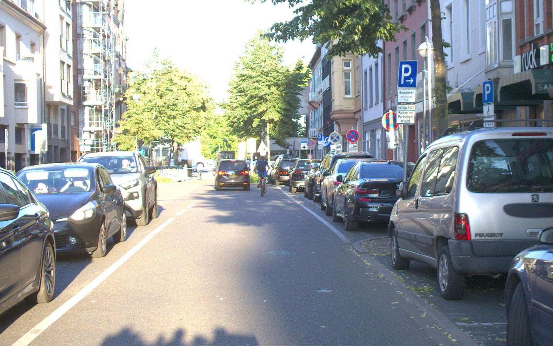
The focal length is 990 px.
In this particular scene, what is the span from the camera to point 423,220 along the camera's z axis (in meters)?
11.5

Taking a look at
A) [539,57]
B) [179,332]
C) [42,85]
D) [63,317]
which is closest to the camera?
[179,332]

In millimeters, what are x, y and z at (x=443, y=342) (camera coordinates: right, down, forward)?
(1421, 1440, 8274)

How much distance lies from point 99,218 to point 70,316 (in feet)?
16.5

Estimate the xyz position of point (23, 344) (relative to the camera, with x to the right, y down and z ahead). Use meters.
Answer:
(-2.07, 1.44, 8.15)

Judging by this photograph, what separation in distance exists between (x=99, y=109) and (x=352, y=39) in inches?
2500

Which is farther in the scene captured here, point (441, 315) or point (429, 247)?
point (429, 247)

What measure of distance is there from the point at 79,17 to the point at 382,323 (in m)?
63.7

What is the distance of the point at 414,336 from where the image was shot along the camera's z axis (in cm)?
846

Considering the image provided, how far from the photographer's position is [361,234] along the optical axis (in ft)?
64.6

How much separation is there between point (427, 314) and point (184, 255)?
246 inches

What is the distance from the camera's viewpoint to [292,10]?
17.0 m

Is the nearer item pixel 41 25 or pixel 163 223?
pixel 163 223

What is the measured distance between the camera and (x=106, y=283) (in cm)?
1205

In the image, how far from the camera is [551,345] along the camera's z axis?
6.22 metres

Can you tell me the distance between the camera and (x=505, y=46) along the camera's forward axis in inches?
952

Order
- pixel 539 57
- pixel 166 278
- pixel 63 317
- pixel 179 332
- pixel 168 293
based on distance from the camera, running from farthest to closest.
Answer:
pixel 539 57, pixel 166 278, pixel 168 293, pixel 63 317, pixel 179 332

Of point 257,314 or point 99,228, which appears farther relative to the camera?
point 99,228

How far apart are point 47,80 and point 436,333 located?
57480 mm

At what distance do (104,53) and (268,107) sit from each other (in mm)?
14721

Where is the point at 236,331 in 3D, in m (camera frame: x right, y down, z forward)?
(-0.34, 1.42, 8.70)

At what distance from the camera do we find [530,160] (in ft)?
32.3

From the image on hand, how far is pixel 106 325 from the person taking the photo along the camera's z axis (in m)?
9.01
